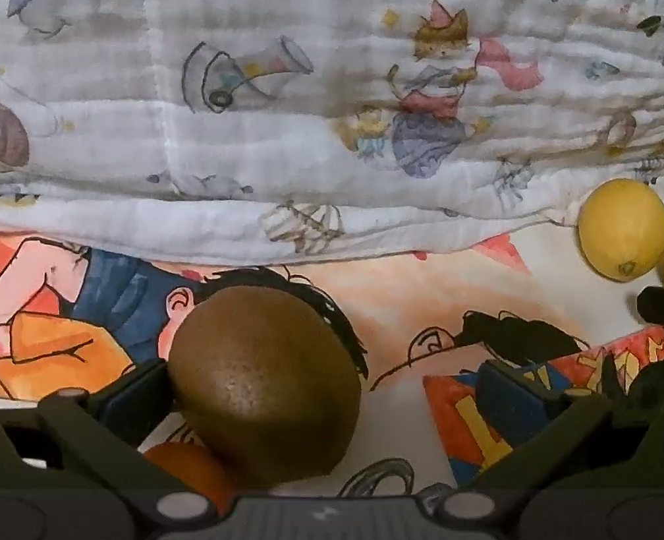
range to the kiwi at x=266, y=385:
0.13 m
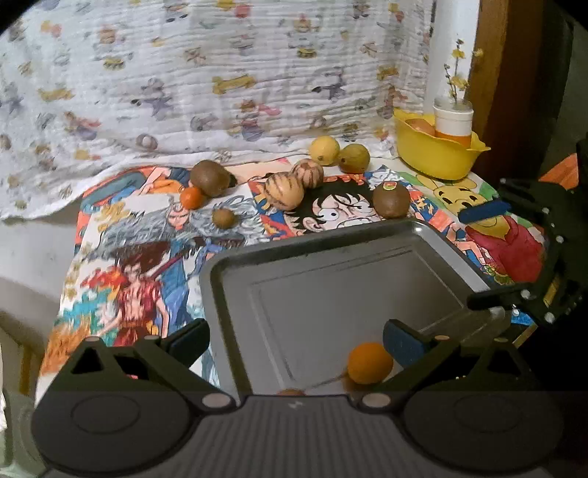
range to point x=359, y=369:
0.18 m
